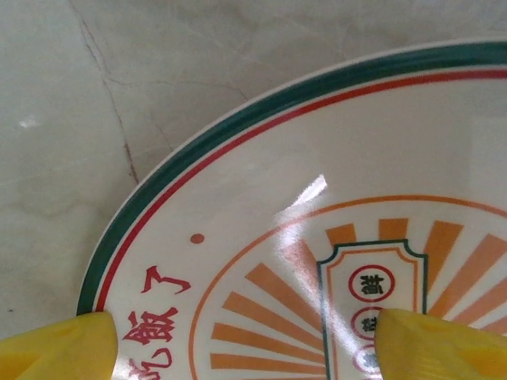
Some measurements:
In the wrist camera view, aligning the jaws with the plate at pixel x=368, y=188 takes a move of 1.1 inches right and 1.6 inches up.
